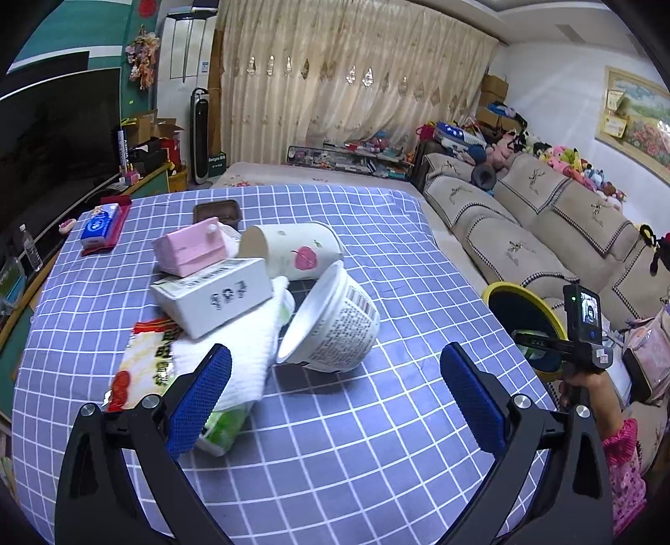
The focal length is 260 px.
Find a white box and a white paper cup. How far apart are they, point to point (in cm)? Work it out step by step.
White box: at (212, 296), depth: about 15.2 cm
White paper cup: at (333, 330), depth: about 16.2 cm
Difference in the image plane: about 8.0 cm
Depth difference = 16.2 - 15.2 = 1.0 cm
Total distance = sqrt(difference in the image plane^2 + depth difference^2) = sqrt(8.0^2 + 1.0^2) = 8.1 cm
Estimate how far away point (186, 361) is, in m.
0.13
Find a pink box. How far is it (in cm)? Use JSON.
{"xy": [187, 250], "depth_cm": 18.3}
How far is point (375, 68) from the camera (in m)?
1.98
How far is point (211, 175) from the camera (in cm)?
215.8
